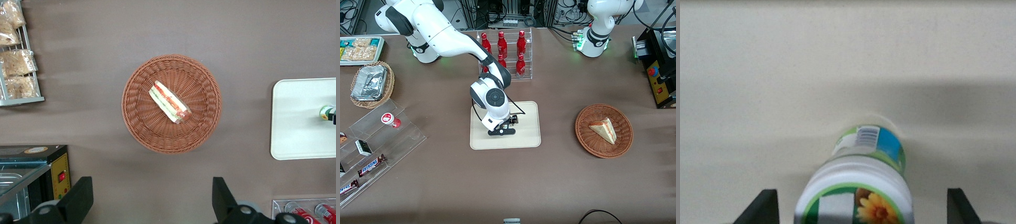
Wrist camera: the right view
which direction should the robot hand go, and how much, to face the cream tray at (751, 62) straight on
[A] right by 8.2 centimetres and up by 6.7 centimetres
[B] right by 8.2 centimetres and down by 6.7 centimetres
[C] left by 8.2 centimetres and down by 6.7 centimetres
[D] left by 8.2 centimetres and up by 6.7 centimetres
D
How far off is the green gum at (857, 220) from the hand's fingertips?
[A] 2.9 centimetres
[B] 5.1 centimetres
A
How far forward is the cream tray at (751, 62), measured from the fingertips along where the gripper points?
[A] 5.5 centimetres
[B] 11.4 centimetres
A
